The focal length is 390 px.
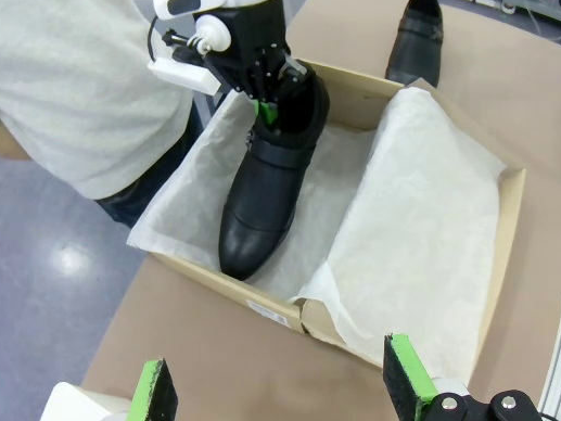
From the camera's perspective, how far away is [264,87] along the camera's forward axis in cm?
42.5

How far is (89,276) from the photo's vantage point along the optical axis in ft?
5.49

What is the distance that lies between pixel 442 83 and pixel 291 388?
0.56 meters

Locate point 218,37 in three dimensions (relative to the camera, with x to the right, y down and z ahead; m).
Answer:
(-0.057, -0.163, 0.344)

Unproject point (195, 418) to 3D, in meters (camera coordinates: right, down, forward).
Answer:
(-0.110, 0.271, 0.459)

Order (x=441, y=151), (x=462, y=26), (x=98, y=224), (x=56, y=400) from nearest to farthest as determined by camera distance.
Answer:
(x=56, y=400) → (x=441, y=151) → (x=462, y=26) → (x=98, y=224)

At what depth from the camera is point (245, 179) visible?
46.2 centimetres

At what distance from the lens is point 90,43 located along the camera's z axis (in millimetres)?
525

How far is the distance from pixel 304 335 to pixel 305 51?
1.701 ft

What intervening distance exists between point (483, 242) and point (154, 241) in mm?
423

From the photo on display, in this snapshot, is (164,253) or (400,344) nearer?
(400,344)

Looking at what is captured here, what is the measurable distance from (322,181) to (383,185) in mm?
154

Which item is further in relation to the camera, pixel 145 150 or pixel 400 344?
pixel 145 150

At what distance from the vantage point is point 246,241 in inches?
17.93

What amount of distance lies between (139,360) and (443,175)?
0.49m

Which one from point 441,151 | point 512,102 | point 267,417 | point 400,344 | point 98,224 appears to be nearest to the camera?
point 400,344

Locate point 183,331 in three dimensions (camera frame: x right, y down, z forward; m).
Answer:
(-0.133, 0.166, 0.515)

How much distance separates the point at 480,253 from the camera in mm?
479

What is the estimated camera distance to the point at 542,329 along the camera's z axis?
0.44 metres

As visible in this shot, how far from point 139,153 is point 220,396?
1.519ft

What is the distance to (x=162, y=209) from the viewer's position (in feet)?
1.50

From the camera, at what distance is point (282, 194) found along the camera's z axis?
0.46 meters

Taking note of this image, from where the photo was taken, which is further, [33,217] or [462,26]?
[33,217]
